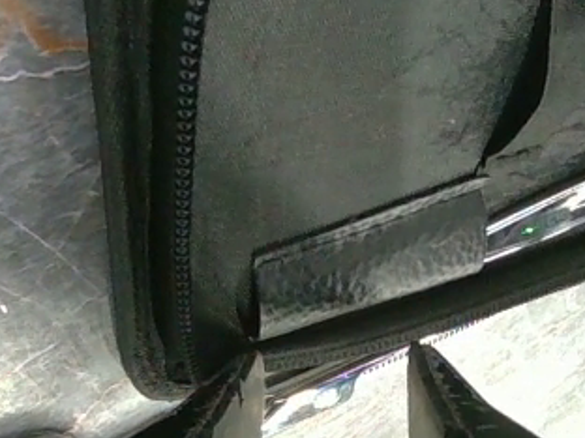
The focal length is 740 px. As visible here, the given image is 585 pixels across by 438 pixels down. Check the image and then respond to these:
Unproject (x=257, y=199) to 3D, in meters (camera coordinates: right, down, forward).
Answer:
(-0.005, -0.003, 0.120)

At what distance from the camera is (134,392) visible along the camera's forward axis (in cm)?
14.8

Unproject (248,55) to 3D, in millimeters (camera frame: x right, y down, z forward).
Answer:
(-6, -22, 101)

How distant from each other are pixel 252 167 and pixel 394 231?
1.51 inches

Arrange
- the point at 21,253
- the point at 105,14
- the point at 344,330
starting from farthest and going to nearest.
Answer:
the point at 344,330
the point at 21,253
the point at 105,14

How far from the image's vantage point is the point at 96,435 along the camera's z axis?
5.90 inches

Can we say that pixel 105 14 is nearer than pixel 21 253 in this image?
Yes

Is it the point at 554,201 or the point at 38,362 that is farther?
the point at 554,201

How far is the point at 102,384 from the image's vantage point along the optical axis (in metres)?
0.142

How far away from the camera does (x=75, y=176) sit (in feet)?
0.364

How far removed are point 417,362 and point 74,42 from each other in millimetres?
77

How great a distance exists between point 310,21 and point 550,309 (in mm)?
157

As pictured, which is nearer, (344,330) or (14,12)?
(14,12)

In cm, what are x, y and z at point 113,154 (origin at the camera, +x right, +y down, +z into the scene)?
(-2.5, -0.9, 10.4)

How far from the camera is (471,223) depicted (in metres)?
0.150

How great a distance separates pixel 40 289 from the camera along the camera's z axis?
0.120m

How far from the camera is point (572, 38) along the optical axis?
0.131 meters

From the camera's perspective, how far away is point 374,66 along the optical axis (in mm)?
114

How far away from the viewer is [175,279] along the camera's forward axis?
4.61 inches

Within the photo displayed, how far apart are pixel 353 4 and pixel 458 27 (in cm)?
2.2

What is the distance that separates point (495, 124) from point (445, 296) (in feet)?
0.136

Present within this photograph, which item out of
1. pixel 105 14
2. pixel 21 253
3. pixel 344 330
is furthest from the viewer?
pixel 344 330

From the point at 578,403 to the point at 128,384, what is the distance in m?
0.227
